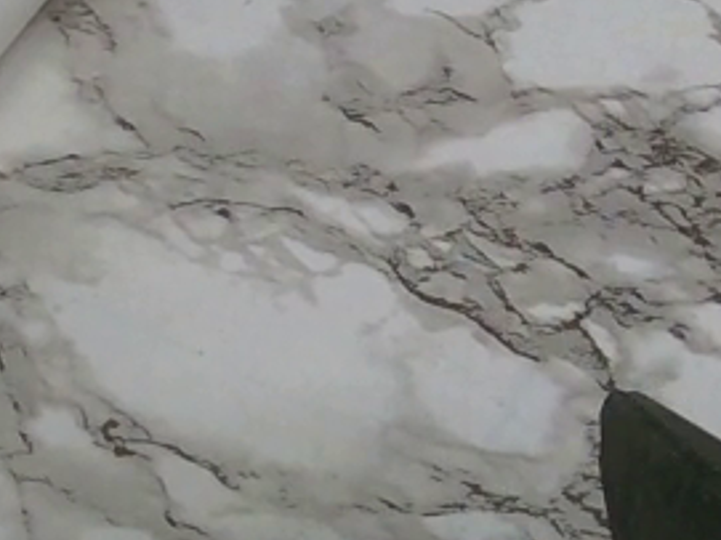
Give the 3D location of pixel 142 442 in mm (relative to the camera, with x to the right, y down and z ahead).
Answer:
(-44, 35, 207)

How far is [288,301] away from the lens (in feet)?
0.73

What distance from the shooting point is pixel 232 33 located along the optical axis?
264 millimetres

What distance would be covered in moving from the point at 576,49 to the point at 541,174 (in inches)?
1.56

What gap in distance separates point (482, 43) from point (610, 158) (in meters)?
0.04

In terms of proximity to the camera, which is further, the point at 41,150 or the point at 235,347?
the point at 41,150

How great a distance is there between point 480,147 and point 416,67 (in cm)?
2.9

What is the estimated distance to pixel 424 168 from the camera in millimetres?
241

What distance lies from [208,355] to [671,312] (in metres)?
0.10

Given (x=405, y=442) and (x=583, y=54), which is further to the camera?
(x=583, y=54)

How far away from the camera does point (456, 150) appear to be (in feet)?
0.80

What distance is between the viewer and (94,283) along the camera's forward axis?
226 millimetres

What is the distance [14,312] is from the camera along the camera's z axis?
0.22 meters

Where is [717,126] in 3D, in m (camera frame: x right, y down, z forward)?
(0.084, -0.034, 0.247)

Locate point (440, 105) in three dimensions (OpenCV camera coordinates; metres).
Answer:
(0.019, -0.039, 0.251)

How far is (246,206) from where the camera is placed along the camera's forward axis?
0.775 feet

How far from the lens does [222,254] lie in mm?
229

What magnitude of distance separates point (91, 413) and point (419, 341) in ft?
0.23

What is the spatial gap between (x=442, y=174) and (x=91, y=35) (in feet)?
0.32

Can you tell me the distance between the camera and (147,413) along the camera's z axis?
210 mm

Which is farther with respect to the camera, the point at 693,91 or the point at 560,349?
the point at 693,91
